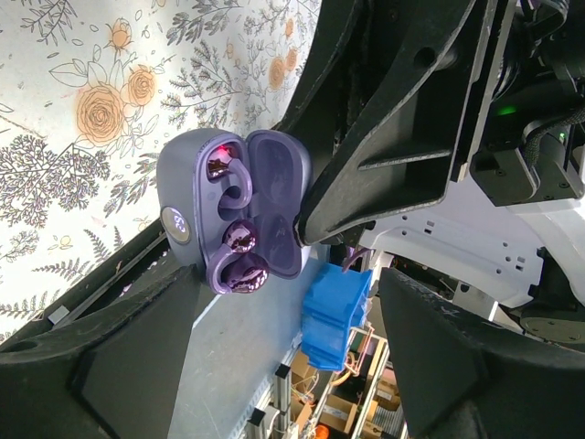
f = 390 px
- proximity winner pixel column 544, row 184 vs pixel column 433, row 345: Pixel column 433, row 345
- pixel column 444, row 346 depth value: 8.4cm
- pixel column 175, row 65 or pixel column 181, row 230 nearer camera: Pixel column 181, row 230
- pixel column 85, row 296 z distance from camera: 30.9cm
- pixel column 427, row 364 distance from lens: 9.4cm
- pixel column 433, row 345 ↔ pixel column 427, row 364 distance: 0.7cm
